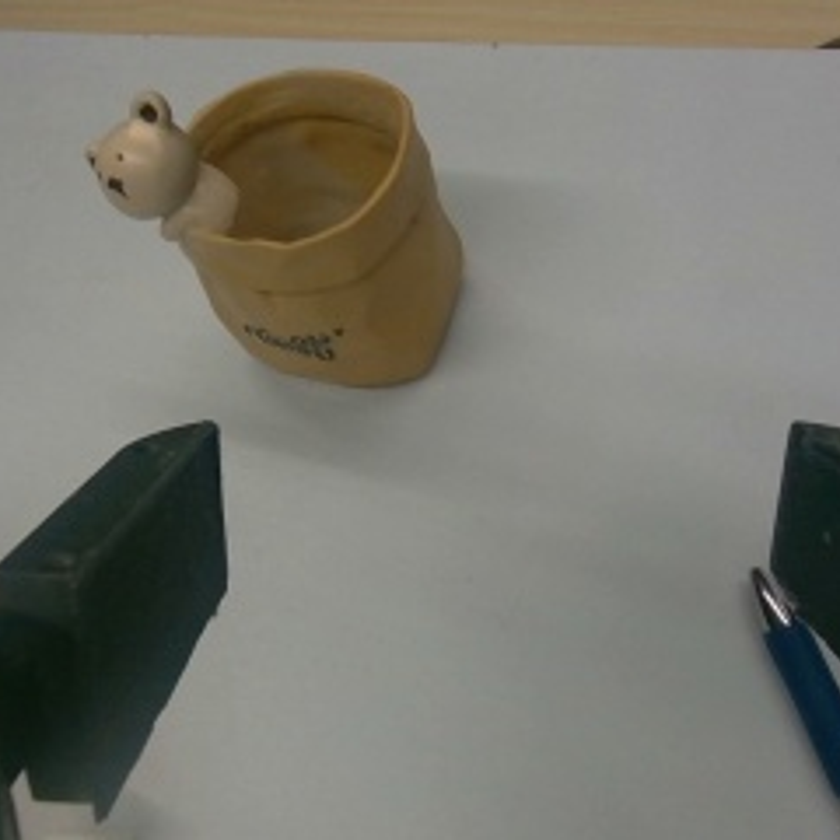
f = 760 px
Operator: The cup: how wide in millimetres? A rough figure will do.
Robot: 73
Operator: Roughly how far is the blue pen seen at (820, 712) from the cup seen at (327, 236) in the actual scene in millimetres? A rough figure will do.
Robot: 164
